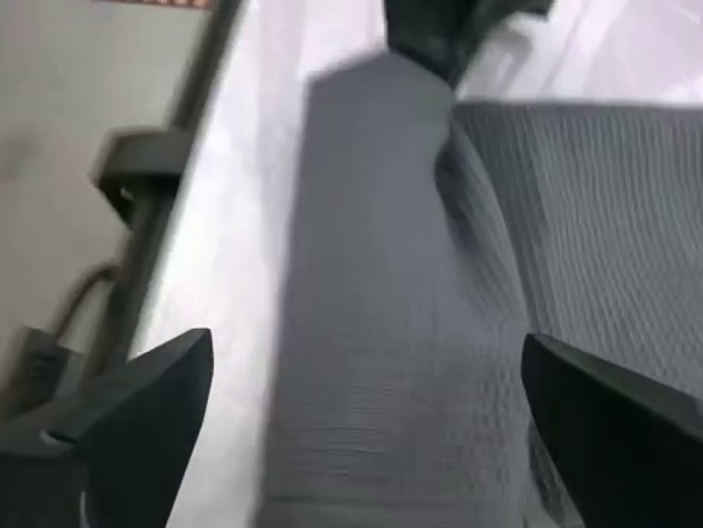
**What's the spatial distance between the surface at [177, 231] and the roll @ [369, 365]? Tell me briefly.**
3.5 inches

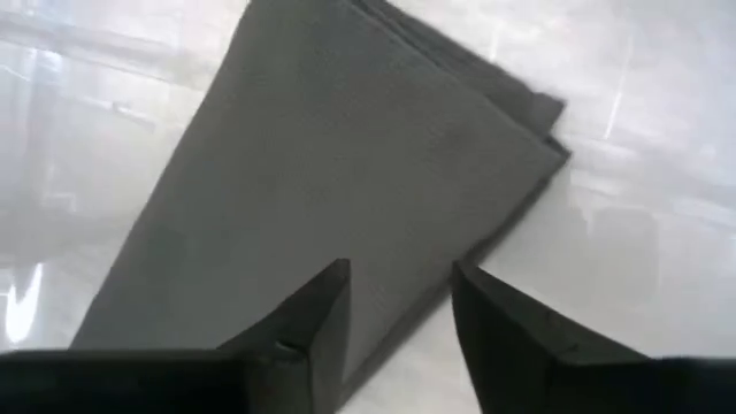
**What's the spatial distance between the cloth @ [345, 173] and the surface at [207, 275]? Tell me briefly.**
4.6 inches

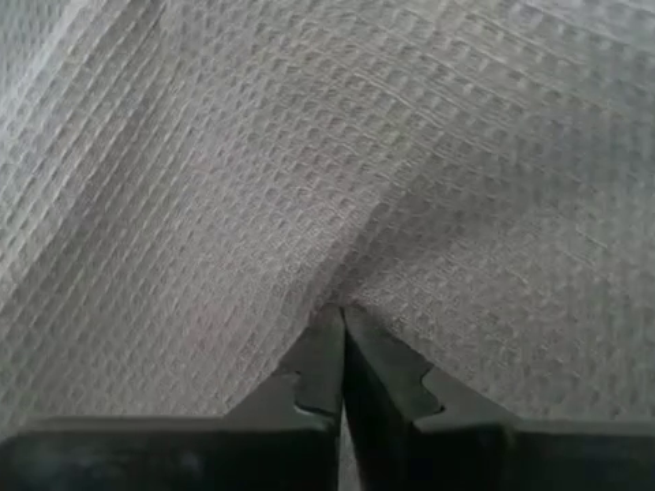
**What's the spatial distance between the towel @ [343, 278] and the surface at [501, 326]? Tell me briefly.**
1.5 inches

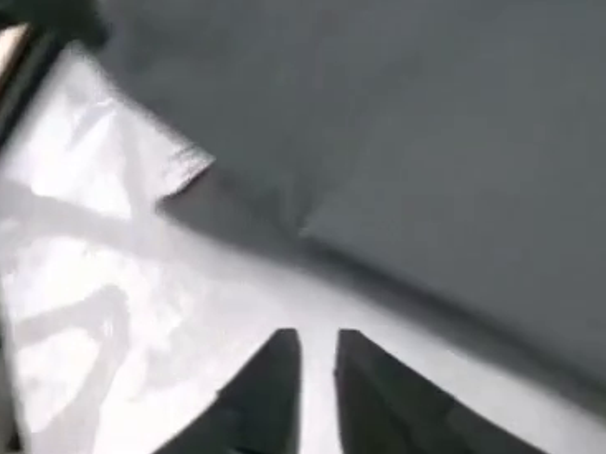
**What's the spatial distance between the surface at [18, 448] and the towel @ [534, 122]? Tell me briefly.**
16.3 inches

